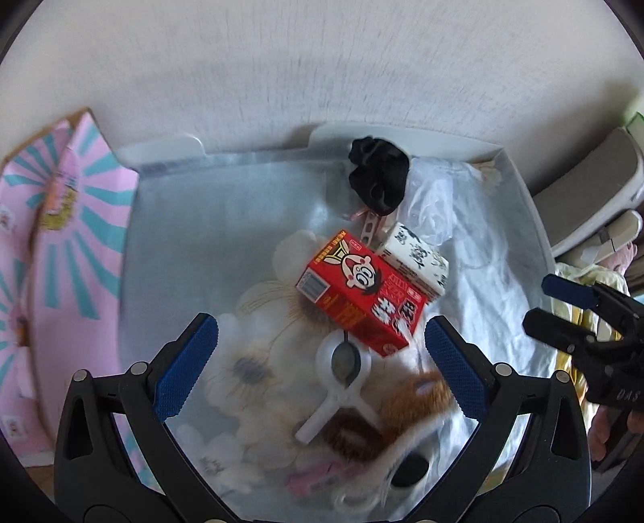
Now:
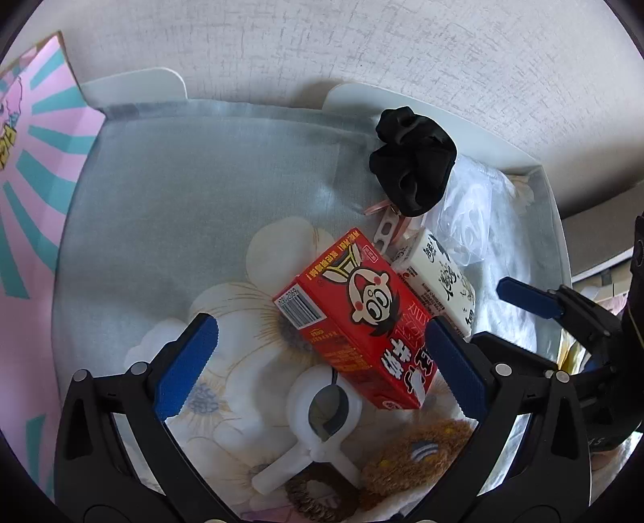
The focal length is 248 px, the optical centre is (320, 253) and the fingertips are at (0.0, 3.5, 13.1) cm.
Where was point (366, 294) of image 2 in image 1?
[355, 270]
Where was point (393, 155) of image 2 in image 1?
[364, 173]
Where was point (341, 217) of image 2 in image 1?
[334, 225]
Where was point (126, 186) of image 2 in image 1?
[170, 225]
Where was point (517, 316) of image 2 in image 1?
[500, 280]
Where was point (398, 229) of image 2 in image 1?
[377, 227]
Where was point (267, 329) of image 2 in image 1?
[293, 309]
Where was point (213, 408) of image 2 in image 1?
[261, 377]
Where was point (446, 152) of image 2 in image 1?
[401, 164]
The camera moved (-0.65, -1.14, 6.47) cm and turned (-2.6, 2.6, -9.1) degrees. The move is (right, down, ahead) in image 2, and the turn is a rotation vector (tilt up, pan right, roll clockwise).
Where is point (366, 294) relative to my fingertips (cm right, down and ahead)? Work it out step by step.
Same point in image 1: (355, 270)
Lens distortion: small
With the camera's turn undone = (355, 270) rotated by (2.6, -2.6, 9.1) degrees = (341, 263)
Parallax in y = 263 − 294 = -31 px
Pixels from centre = 263 − 253 = 10 px
Depth = (focal length × move down − pixels from centre × move ahead) / parallax = (248 × (-1.14) − 10 × 6.47) / (-31) = (-282.72 − 64.7) / (-31) = -347.42 / (-31) = 11.2 cm
Right of the camera = (x − centre x) × depth / focal length = (366 − 320) × 11.2 / 248 = 2.1 cm
Down from the camera = (y − centre y) × depth / focal length = (294 − 253) × 11.2 / 248 = 1.9 cm
Offset = (right, down, depth) − fingertips = (2.1, 1.9, 11.2) − (0.0, 3.5, 13.1) = (2.1, -1.6, -1.9) cm
Between the fingers? no
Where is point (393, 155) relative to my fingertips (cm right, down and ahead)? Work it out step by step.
Same point in image 1: (364, 173)
Lens distortion: too large to triangulate
Depth ≈ 15.4 cm
Right of the camera ≈ 5.0 cm
Down from the camera ≈ -6.7 cm
Offset = (right, down, depth) − fingertips = (5.0, -6.7, 15.4) − (0.0, 3.5, 13.1) = (5.0, -10.2, 2.3) cm
Between the fingers? no
